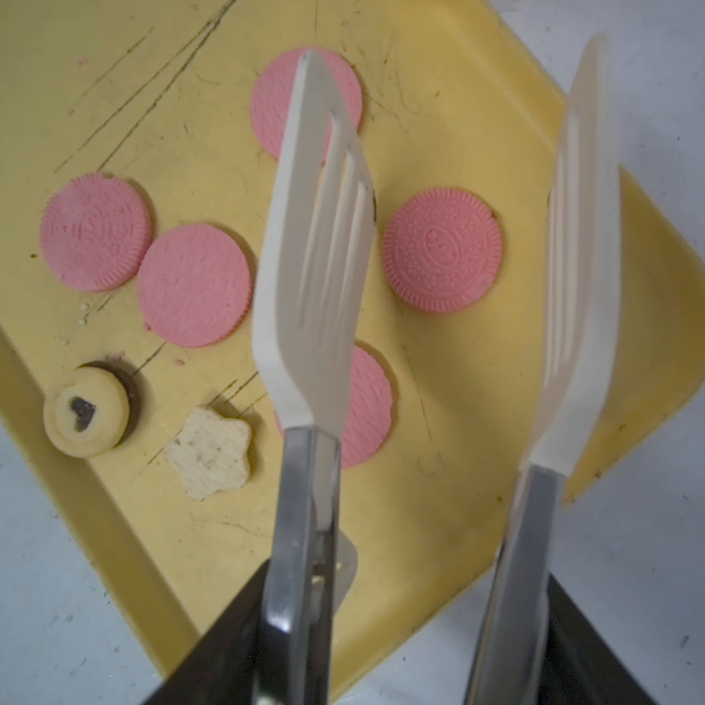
- To grasp the small yellow dark-centred round cookie, what opening width is needed? Report lengths in inches. Format: JSON
- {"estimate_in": 1.2}
- The small yellow dark-centred round cookie — depth? Report lengths in inches. Format: JSON
- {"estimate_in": 5.6}
